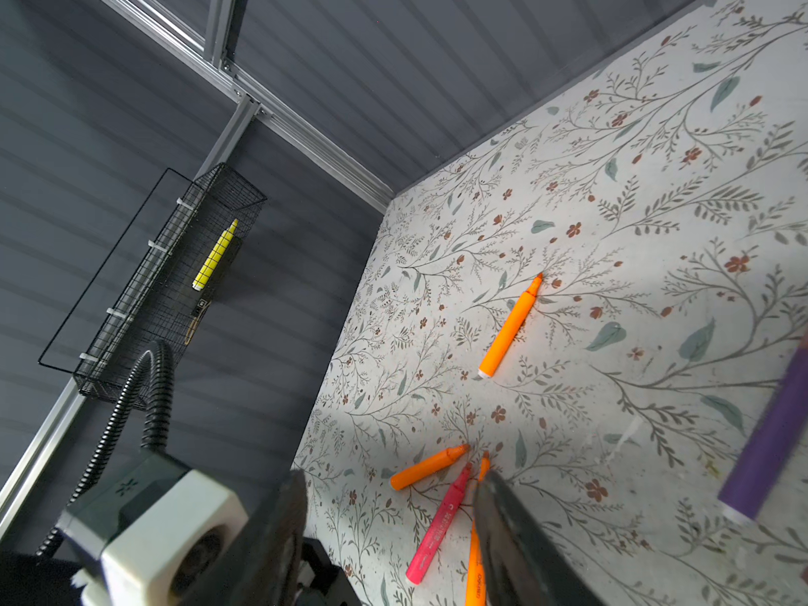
<question>Suppose a sound pulse were emitted from the camera. Which would it hit sooner, the purple pen @ 764,455 or the pink pen @ 421,562? Format: JSON</question>
<answer>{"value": "the purple pen"}</answer>
<question>If this picture were rotated 90 degrees counterclockwise, which of the purple pen @ 764,455 or the pink pen @ 421,562 would be further left? Format: JSON</question>
<answer>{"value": "the purple pen"}</answer>
<question>If the robot visits the orange pen @ 445,457 first and then the purple pen @ 764,455, which way does it travel between them, left or right? Format: JSON</question>
<answer>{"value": "right"}</answer>
<question>A crop window is centered on the pink pen @ 421,562. To re-center it on the purple pen @ 764,455, which way should it slide, right or left? Format: JSON</question>
<answer>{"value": "right"}</answer>
<question>Suppose the wrist-camera picture is spun 180 degrees. Of the pink pen @ 421,562 or the purple pen @ 764,455, which ends up closer to the image's bottom? Format: JSON</question>
<answer>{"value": "the purple pen"}</answer>
<question>If I tell someone to run a cable straight from the camera to one object, which needs more cable, the pink pen @ 421,562 or the purple pen @ 764,455? Format: JSON</question>
<answer>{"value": "the pink pen"}</answer>
